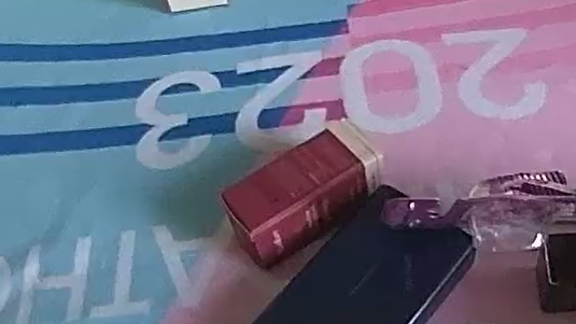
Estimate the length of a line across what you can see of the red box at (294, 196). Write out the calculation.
Physical size ≈ 7.0 cm
Endpoints: (236, 237), (369, 146)
Size in pixels = √((369 − 236)² + (237 − 146)²) = 161 px
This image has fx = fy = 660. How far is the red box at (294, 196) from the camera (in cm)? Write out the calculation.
Distance = focal length × physical size ÷ size in pixels = 660 × 7.0 ÷ 161 = 28.7 cm
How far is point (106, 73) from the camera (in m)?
0.381
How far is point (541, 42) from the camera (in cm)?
34.5
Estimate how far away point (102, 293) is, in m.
0.300
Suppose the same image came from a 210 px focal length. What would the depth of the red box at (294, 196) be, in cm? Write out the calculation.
Distance = focal length × physical size ÷ size in pixels = 210 × 7.0 ÷ 161 = 9.1 cm
